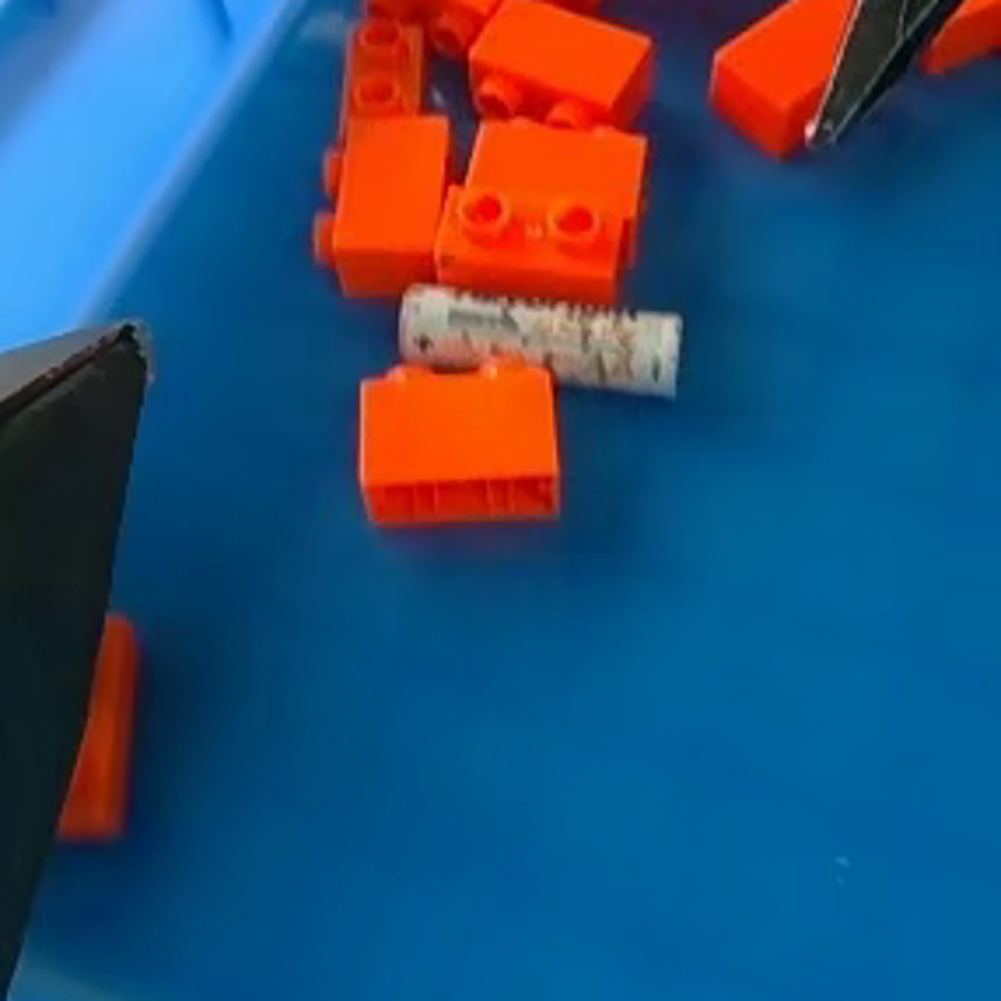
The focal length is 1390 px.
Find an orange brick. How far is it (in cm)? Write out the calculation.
Location: (453, 446)
Endpoints: (361, 448), (553, 438)
Size in pixels = √((553 − 361)² + (448 − 438)²) = 192 px
Real size ≈ 2.9 cm
Depth = focal length × real size / size in pixels = 1390 × 2.9 / 192 = 21.0 cm
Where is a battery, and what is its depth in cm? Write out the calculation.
Location: (446, 330)
Endpoints: (399, 324), (677, 356)
Size in pixels = √((677 − 399)² + (356 − 324)²) = 280 px
Real size ≈ 4.4 cm
Depth = focal length × real size / size in pixels = 1390 × 4.4 / 280 = 21.8 cm
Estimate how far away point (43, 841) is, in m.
0.080
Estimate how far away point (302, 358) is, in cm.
23.0
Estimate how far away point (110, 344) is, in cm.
9.5
